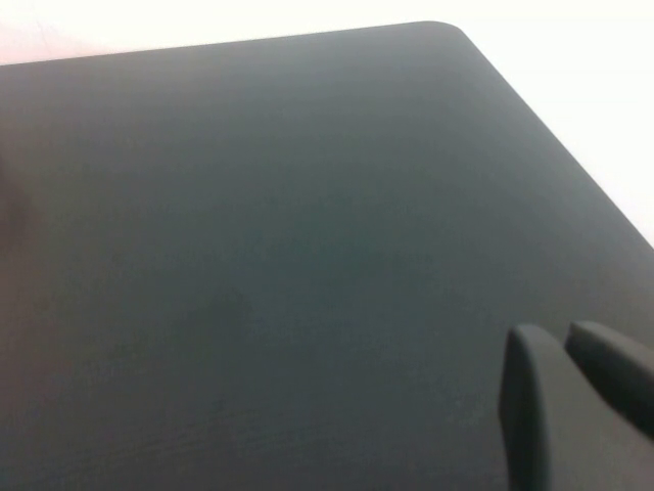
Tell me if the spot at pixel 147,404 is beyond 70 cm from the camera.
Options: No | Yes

No

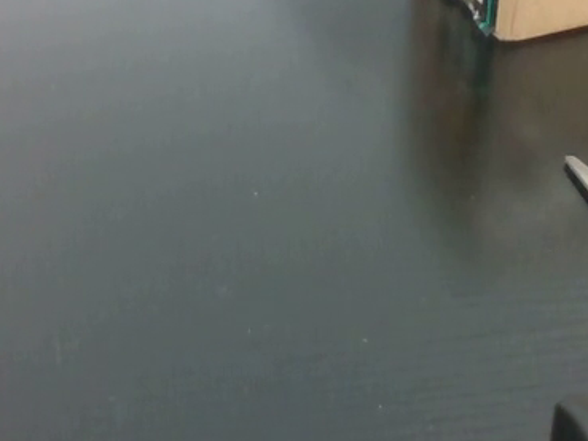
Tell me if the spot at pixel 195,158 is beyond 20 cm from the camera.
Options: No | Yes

Yes

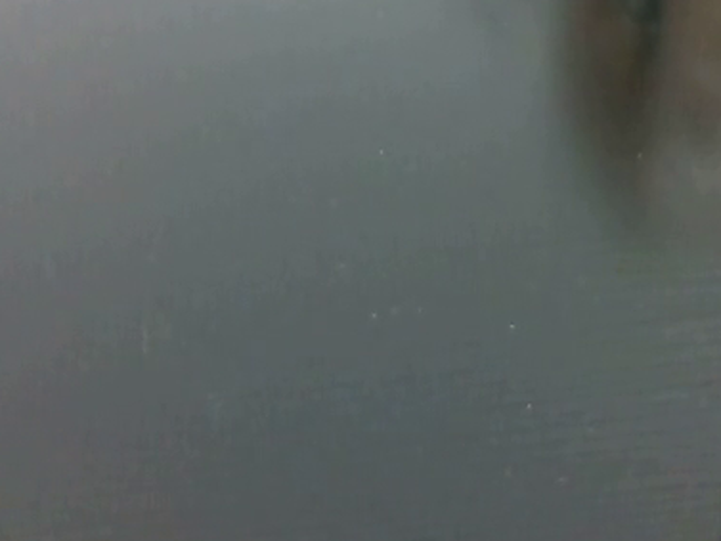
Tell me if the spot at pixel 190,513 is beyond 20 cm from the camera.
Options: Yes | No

Yes

